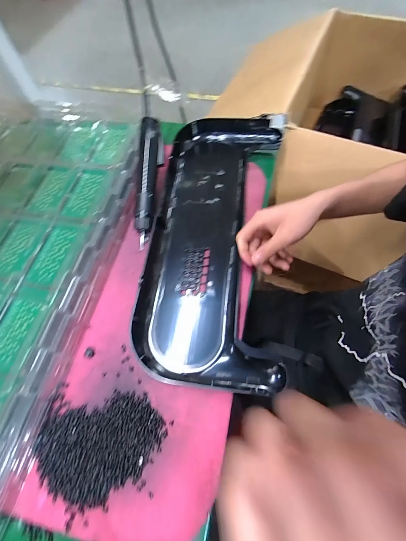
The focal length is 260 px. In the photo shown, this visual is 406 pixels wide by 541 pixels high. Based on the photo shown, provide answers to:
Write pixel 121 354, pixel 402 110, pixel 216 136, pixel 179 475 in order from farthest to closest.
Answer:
pixel 402 110 → pixel 216 136 → pixel 121 354 → pixel 179 475

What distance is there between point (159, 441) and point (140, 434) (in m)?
0.025

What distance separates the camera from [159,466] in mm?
316

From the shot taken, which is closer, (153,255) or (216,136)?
(153,255)

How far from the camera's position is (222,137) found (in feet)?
1.757

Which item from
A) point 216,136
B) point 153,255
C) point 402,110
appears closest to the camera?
point 153,255

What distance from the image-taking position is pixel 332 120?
0.868 m

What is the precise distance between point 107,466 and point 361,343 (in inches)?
14.06

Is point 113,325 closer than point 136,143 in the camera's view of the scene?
Yes

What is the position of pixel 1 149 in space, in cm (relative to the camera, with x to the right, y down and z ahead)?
(-37.9, -22.9, 49.0)

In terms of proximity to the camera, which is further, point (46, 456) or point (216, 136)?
point (216, 136)

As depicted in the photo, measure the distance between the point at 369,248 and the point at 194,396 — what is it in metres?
0.465

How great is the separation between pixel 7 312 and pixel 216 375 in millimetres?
295

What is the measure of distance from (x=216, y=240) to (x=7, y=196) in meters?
0.365

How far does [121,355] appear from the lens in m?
0.371

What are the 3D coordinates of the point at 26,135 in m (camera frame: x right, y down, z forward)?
(-0.352, -0.269, 0.518)

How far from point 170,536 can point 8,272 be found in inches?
15.61

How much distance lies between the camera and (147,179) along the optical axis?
0.446 metres

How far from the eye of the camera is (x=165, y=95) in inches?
17.91

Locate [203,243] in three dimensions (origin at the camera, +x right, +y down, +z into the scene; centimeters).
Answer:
(0.1, -4.6, 44.1)

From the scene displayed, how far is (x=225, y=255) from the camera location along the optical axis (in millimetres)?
428

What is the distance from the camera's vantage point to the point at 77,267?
357 millimetres

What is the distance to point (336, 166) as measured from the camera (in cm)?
51.9
